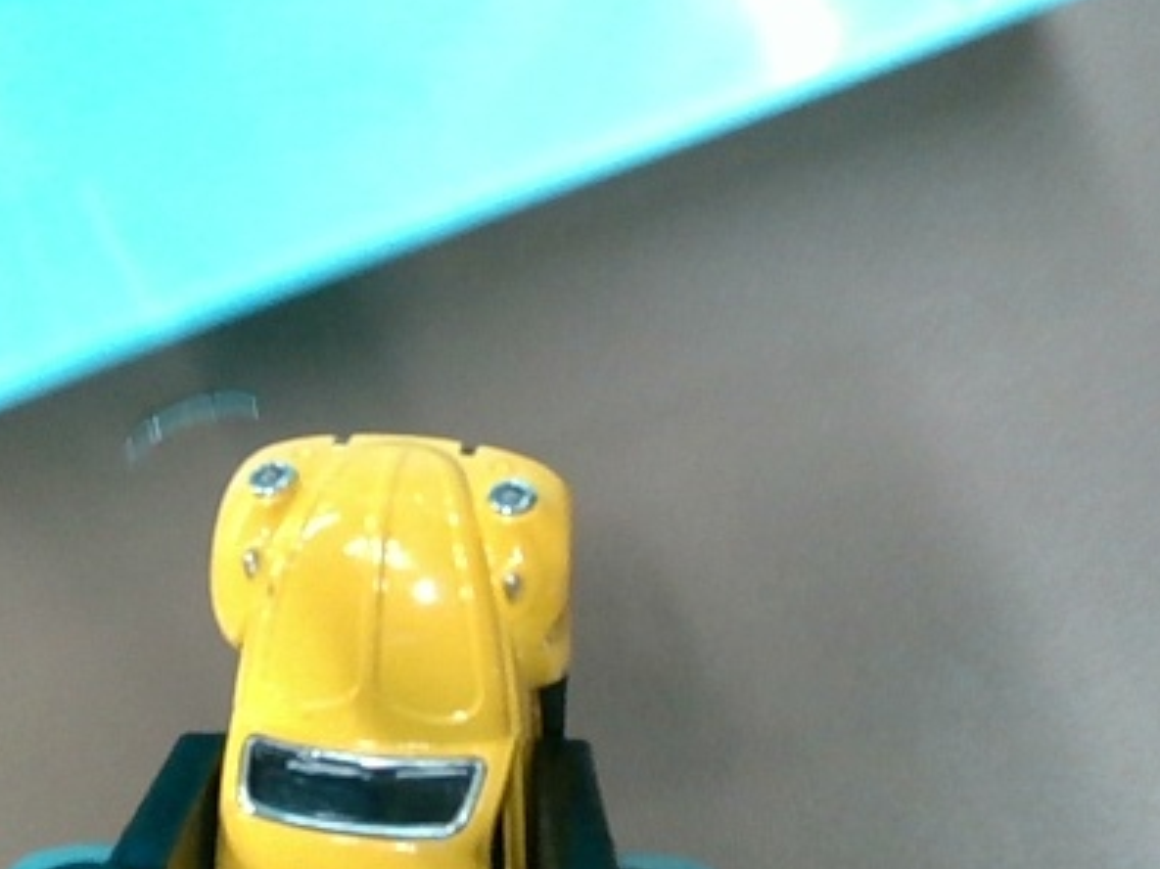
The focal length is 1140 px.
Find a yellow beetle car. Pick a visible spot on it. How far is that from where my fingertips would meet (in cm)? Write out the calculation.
Where the fingertips would meet: at (381, 841), depth ≈ 16.4 cm
Yellow beetle car: at (389, 573), depth ≈ 14.1 cm
Ahead = object depth - fingertip depth = 14.1 - 16.4 = -2.3 cm
Right of the fingertips ≈ 0.2 cm
Down from the fingertips ≈ -4.2 cm
Straight-line distance = √(ahead² + right² + down²) = √((-2.3)² + 0.2² + (-4.2)²) = 4.8 cm
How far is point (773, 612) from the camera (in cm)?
28.2
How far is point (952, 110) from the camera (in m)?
0.26
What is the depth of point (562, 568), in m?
0.15
